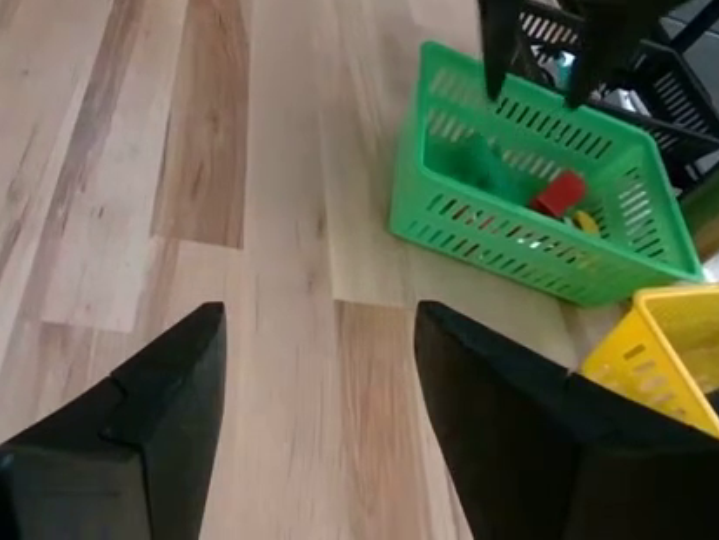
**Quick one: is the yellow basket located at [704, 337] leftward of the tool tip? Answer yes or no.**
no

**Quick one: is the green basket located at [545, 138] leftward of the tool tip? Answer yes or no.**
no

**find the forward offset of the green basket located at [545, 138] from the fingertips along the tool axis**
24.9 cm

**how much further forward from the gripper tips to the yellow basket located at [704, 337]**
17.1 cm

